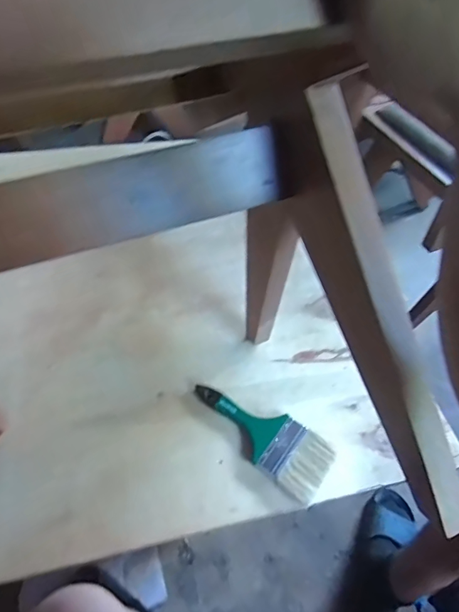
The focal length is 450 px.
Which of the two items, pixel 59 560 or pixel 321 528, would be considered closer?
pixel 59 560

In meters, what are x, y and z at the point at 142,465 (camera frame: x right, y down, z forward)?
(-0.132, 0.241, 0.674)

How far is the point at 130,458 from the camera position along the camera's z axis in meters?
0.678

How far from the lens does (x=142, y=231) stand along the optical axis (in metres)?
0.447

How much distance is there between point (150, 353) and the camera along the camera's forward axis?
786mm

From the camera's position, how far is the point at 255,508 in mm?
633

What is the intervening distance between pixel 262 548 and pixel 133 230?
0.794 m

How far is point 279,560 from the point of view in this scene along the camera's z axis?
36.78 inches

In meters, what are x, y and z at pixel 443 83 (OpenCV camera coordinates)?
(0.081, -0.084, 0.168)

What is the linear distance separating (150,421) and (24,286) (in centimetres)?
43.1

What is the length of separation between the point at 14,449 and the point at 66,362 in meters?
0.172

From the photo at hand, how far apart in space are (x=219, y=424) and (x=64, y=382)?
279mm

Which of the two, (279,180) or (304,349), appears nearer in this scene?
(279,180)

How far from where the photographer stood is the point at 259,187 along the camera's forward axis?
46.9cm

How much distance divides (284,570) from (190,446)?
1.431 ft

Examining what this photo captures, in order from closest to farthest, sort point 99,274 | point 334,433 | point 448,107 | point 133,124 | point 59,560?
point 448,107, point 59,560, point 334,433, point 99,274, point 133,124

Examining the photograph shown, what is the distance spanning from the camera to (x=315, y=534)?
3.208 ft

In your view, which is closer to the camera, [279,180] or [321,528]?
[279,180]

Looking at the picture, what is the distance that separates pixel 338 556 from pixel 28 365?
0.743 metres

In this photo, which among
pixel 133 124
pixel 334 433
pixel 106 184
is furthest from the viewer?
pixel 133 124

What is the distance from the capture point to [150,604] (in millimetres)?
881

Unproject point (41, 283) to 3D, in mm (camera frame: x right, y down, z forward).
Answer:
(-395, -47, 934)

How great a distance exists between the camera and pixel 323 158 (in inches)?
15.80
